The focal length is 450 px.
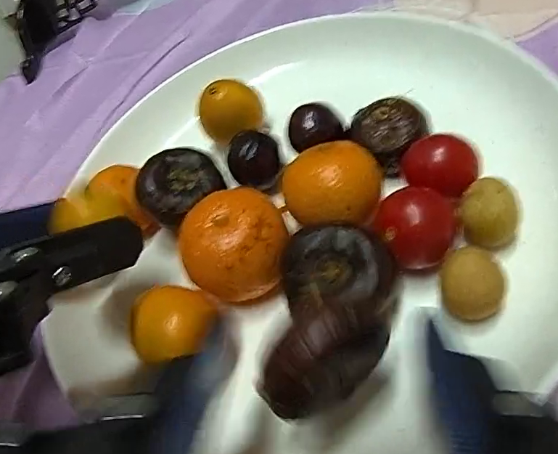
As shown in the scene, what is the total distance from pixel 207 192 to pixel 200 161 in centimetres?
1.7

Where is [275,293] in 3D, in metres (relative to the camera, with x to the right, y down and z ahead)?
(-0.002, 0.028, 0.184)

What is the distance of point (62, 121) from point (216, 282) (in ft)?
0.920

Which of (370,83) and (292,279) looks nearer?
(292,279)

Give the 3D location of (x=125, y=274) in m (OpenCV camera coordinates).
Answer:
(-0.077, 0.024, 0.215)

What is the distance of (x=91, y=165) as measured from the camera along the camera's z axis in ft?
0.784

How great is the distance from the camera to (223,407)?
16.1cm

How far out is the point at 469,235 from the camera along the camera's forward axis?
15.5 centimetres

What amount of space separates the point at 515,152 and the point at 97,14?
1.826 feet

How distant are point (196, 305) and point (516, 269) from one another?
119mm

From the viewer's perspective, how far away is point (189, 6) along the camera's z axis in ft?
1.447

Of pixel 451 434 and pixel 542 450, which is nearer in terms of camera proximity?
pixel 542 450

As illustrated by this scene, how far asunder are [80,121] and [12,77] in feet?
1.003

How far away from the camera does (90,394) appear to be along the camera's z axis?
15.4 cm

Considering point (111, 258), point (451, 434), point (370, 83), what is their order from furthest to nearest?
point (370, 83), point (111, 258), point (451, 434)

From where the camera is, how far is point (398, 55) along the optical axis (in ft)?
0.771

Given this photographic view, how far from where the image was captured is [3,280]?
9.7 centimetres

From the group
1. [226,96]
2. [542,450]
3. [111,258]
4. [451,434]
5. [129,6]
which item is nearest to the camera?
[542,450]

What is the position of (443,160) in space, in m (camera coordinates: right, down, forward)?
(0.064, -0.026, 0.164)

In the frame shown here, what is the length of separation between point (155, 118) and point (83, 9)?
38.9 cm

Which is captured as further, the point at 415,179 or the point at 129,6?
the point at 129,6

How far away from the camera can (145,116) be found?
0.846ft

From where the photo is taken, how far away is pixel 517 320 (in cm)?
13.5
